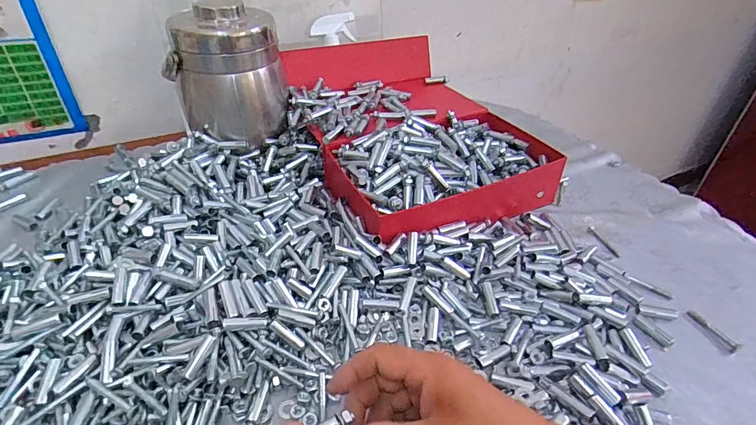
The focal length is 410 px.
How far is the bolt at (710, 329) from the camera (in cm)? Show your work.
Edge pixels: (686, 312), (737, 350)
Physical size: about 6.9 cm
Apparent size = sqrt((737 - 686)^2 + (350 - 312)^2) = 64 px
Depth = focal length * physical size / apparent size = 410 * 6.9 / 64 = 44.2 cm
